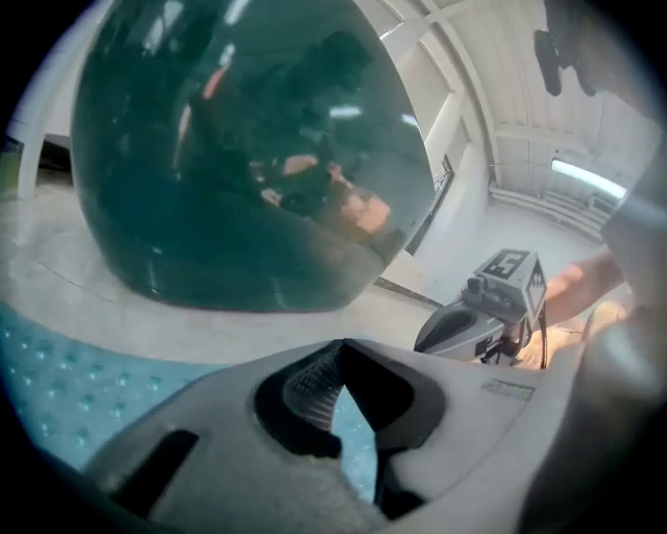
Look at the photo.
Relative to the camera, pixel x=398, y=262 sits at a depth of 147.2 centimetres.
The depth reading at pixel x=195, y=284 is 20.2 centimetres.
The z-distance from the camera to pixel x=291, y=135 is 15.6 centimetres.
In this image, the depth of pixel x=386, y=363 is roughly 7.2 centimetres.
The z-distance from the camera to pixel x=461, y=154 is 165.2 centimetres.
